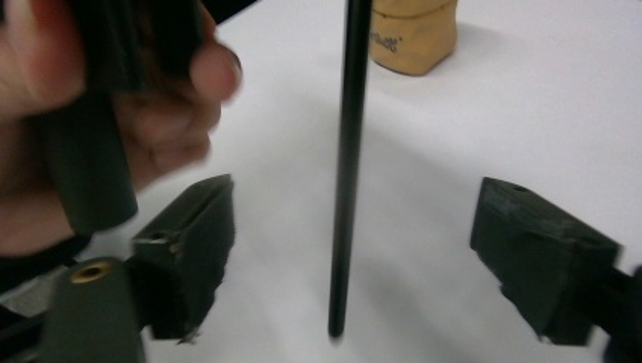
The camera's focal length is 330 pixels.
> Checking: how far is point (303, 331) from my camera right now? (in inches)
Somewhere near 7.5 in.
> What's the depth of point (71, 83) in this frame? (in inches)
It's roughly 3.8 in from the lens.
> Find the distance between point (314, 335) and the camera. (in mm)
188 mm or so.
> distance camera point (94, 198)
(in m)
Depth: 0.124 m.
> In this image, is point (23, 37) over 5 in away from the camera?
No
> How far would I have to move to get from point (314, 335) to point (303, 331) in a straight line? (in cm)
About 0.7 cm.
